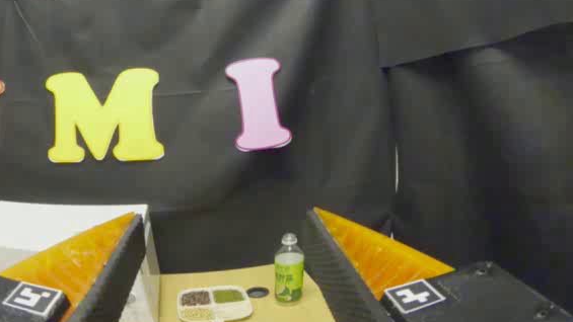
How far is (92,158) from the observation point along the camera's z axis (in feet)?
2.805

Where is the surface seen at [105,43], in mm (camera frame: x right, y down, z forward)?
(-538, -389, 802)

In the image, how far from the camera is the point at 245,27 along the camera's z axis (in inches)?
35.92

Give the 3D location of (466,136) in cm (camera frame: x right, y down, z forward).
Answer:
(48.7, -4.2, 77.9)

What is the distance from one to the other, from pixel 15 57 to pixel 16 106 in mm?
183

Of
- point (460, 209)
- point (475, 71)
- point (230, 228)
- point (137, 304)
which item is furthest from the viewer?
point (230, 228)

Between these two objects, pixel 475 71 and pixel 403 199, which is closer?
pixel 475 71

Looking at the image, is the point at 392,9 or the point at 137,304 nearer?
the point at 137,304

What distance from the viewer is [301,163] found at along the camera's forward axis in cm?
103.7

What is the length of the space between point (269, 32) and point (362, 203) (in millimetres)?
697

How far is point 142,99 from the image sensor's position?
0.869 m

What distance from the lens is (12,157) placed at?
75.5 centimetres

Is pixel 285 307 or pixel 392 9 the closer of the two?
pixel 285 307

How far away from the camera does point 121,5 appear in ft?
2.578

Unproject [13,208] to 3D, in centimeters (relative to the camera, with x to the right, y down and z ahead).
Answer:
(-67.1, 19.1, 61.5)

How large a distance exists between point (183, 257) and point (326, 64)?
82.3 centimetres

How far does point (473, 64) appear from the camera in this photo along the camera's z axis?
27.74 inches

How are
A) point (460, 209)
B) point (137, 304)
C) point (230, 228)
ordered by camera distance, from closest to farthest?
point (137, 304) < point (460, 209) < point (230, 228)

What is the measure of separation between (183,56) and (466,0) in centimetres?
84.1

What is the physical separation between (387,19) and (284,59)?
378 mm

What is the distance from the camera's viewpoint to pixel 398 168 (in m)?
1.037

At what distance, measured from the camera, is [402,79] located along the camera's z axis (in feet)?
3.096

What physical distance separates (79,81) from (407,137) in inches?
40.50
